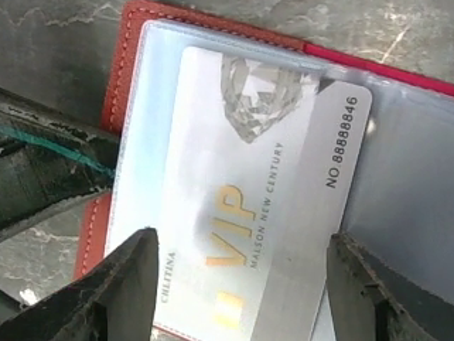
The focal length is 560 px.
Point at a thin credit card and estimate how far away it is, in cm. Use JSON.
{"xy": [266, 137], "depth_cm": 15.2}
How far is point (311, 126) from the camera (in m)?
0.147
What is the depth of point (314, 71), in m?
0.146
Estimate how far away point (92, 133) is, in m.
0.167
